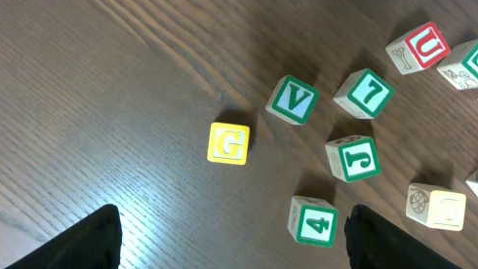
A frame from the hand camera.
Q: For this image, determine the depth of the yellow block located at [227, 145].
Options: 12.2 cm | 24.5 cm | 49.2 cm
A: 24.5 cm
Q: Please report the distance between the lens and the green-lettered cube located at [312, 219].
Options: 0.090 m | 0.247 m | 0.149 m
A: 0.247 m
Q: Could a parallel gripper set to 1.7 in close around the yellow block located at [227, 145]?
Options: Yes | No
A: Yes
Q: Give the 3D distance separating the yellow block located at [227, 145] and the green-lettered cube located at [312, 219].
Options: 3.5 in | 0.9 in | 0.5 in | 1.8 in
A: 3.5 in
